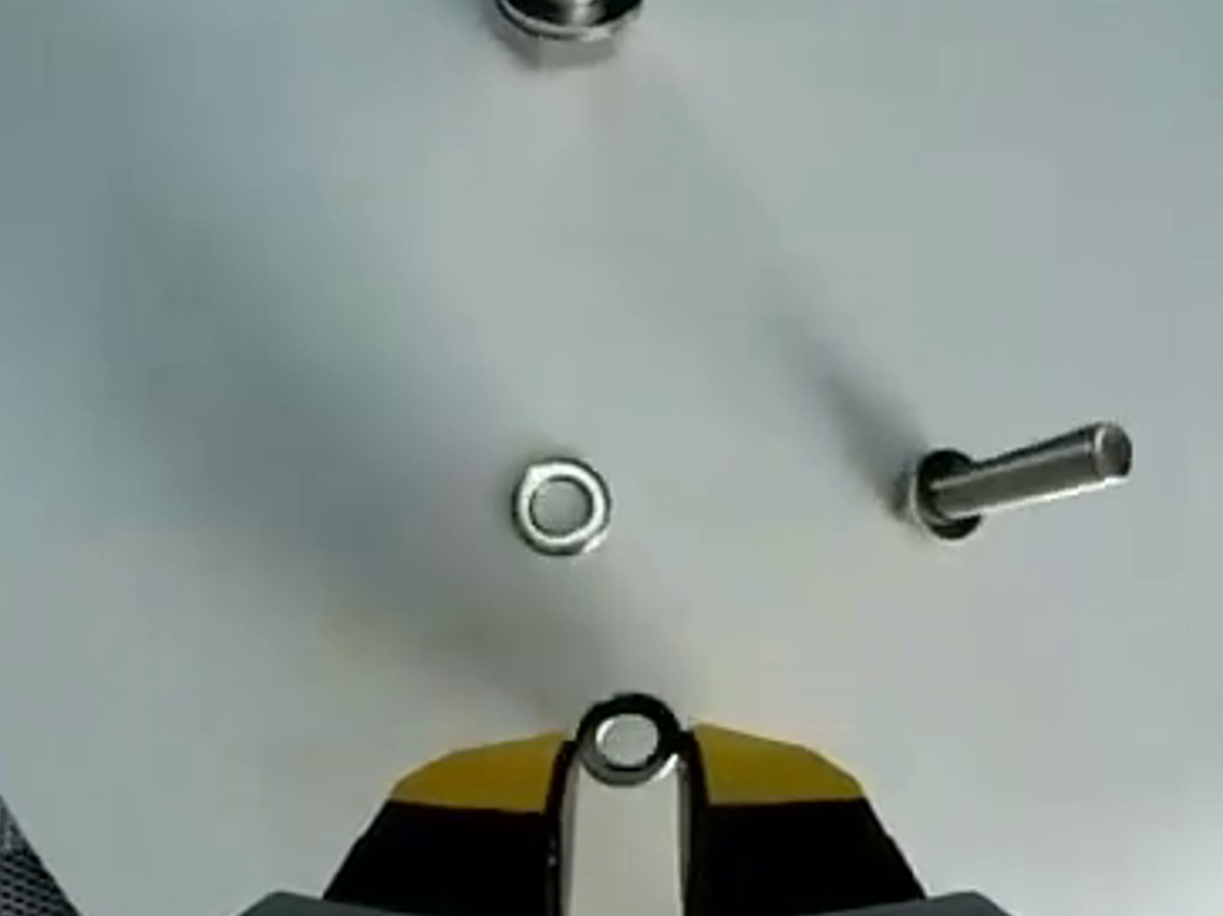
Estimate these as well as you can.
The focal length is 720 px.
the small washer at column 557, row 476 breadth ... 19 mm.
